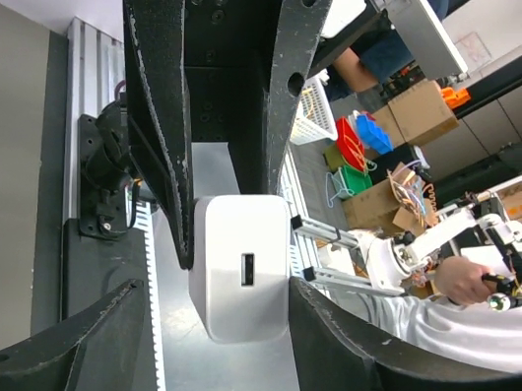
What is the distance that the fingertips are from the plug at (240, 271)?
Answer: roughly 16 millimetres
